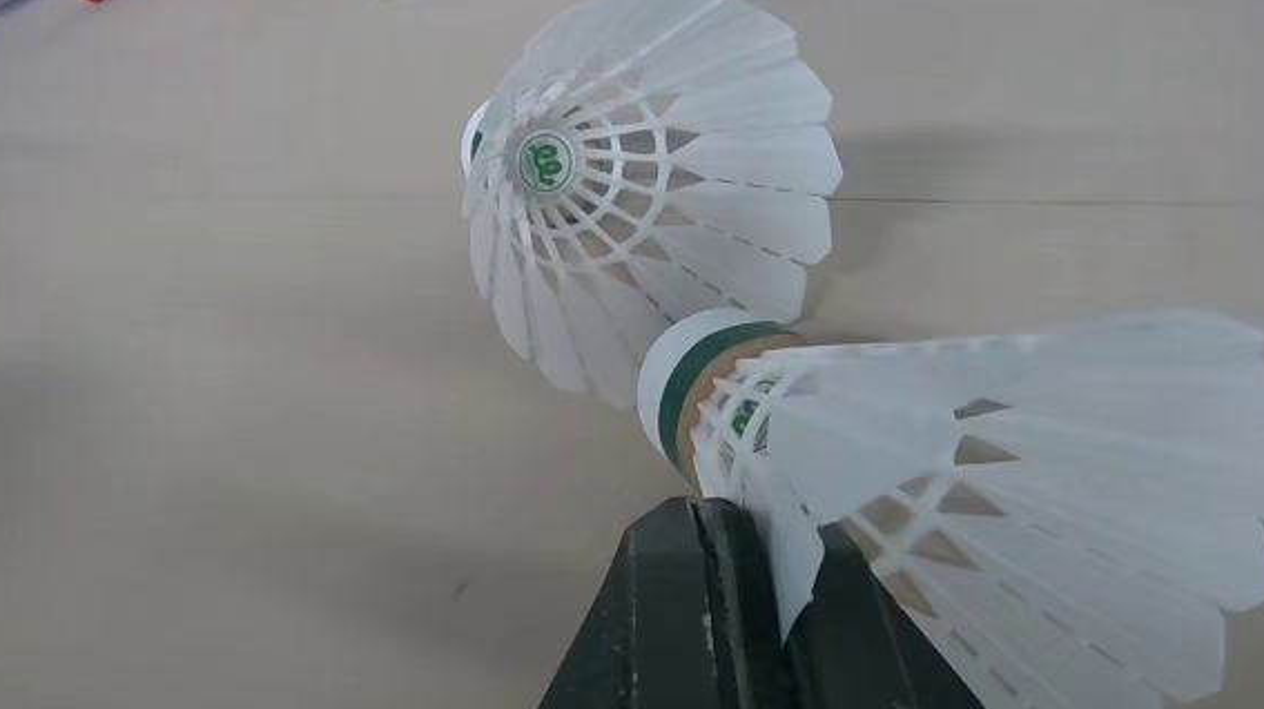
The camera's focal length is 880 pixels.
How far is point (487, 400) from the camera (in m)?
0.161
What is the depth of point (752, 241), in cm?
15.6
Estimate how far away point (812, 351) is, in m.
0.106
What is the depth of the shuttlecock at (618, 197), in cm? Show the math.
Real size ~ 7.0 cm
Edge pixels: (475, 272), (825, 90)
Size in pixels = sqrt((825 - 475)**2 + (272 - 90)**2) = 394 px
Depth = focal length * real size / size in pixels = 880 * 7.0 / 394 = 15.6 cm
